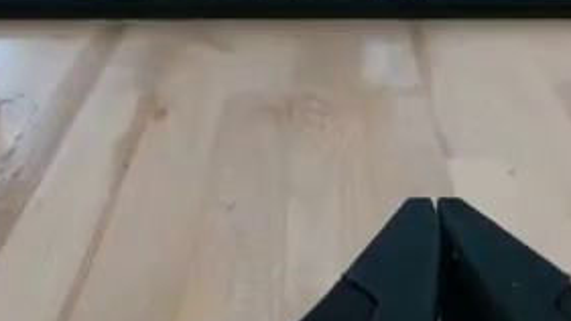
Which has the larger depth value, the spot at pixel column 59, row 59 or the spot at pixel column 389, row 116?
the spot at pixel column 59, row 59
farther from camera: the spot at pixel column 3, row 301 than the spot at pixel column 360, row 84? Answer yes or no.
no
what is distance between the spot at pixel column 250, row 7 and the spot at pixel column 315, row 59
9.8 centimetres
